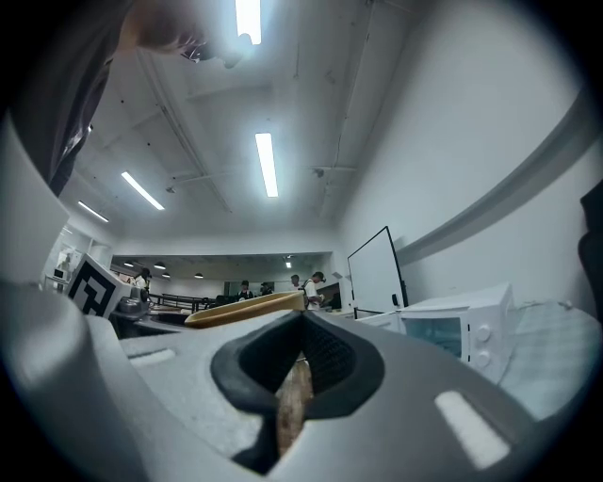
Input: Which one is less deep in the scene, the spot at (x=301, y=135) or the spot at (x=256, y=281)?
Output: That would be the spot at (x=301, y=135).
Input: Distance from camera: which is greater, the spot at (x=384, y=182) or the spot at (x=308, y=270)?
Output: That's the spot at (x=308, y=270).
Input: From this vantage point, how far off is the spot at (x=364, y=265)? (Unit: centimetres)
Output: 190 cm from the camera.
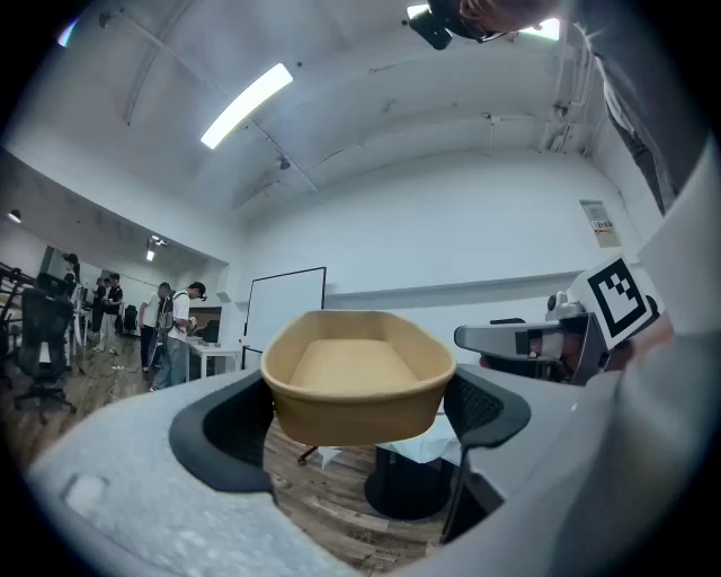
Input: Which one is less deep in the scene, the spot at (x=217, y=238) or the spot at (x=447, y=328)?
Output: That would be the spot at (x=447, y=328).
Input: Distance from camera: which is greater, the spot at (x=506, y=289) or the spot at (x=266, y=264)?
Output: That's the spot at (x=266, y=264).
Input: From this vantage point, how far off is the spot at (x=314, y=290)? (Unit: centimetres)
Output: 162 cm from the camera.
